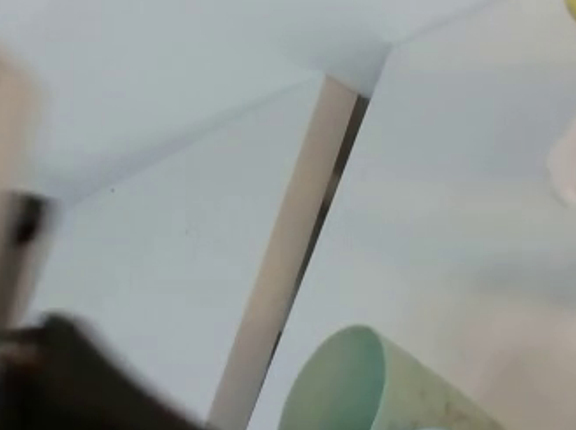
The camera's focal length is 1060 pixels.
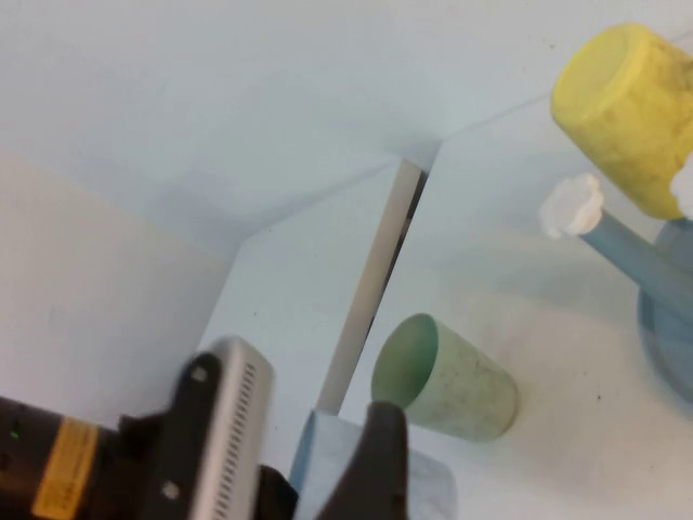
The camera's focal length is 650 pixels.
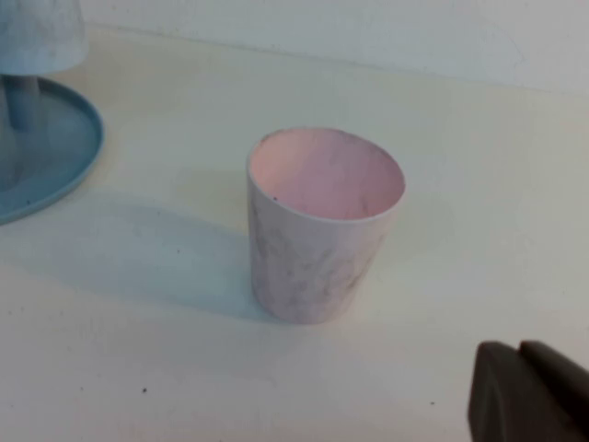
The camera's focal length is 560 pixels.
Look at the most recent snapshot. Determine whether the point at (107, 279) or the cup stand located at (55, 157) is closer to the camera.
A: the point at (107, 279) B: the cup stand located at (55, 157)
A
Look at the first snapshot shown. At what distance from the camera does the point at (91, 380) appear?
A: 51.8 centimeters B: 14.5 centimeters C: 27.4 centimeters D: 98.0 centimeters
C
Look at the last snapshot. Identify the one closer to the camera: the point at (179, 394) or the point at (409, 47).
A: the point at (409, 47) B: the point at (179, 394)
B
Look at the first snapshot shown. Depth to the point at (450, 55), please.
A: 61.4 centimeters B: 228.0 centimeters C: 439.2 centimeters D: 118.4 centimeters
A
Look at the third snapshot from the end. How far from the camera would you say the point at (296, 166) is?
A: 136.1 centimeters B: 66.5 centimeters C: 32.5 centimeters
B
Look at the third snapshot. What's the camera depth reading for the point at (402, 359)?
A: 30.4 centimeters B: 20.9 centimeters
A
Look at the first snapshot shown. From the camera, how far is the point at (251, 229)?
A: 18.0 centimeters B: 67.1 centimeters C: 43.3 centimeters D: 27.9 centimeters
B
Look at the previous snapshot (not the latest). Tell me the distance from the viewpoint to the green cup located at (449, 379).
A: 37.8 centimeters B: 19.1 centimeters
A
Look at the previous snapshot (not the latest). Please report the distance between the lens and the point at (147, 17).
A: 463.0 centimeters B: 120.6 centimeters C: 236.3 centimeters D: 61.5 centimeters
D
